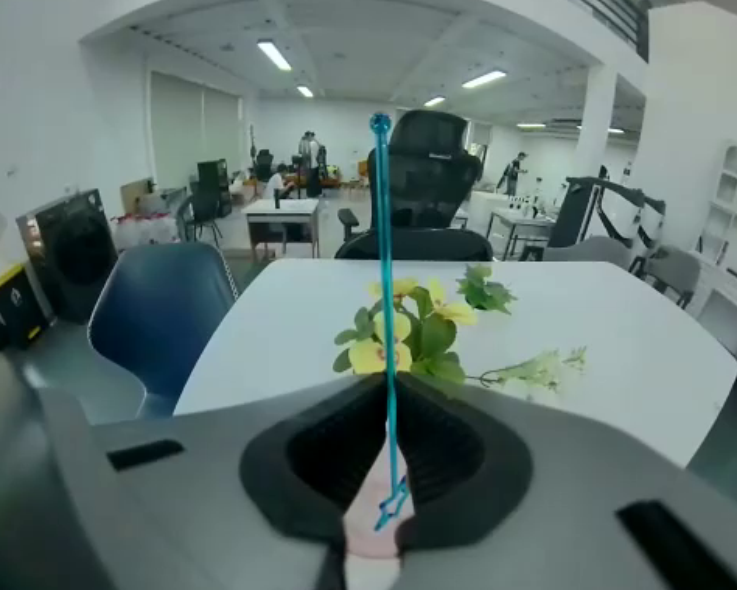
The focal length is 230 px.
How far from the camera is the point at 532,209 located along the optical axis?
1935mm

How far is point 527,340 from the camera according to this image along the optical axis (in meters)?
0.342

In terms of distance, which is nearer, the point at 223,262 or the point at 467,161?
the point at 223,262

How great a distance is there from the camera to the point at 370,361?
0.177 m

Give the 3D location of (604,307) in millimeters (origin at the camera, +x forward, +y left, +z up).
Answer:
(409, -559, -52)

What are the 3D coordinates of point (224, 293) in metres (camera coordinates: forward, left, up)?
(0.437, 0.285, -0.003)

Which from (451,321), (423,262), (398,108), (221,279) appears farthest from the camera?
(398,108)

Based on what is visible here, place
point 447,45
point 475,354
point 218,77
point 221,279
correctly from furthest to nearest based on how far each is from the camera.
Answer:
point 218,77, point 447,45, point 221,279, point 475,354

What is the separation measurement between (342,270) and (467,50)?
3.673 meters

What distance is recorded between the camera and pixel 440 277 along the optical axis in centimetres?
50.0

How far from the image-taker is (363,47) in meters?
2.258

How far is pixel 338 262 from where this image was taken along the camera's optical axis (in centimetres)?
54.3

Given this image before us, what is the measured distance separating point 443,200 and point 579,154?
223.7 centimetres

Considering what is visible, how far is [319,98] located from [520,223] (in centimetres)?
536.3

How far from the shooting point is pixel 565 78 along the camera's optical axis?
1764mm

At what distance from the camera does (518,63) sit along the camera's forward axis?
1.862 m

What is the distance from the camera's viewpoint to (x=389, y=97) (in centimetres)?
423.5

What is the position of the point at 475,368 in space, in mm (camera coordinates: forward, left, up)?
(303, -144, -104)

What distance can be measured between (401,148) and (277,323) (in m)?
0.732

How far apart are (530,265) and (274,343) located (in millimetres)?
660

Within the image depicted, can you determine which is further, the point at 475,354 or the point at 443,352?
the point at 475,354

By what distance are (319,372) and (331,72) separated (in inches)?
203.59
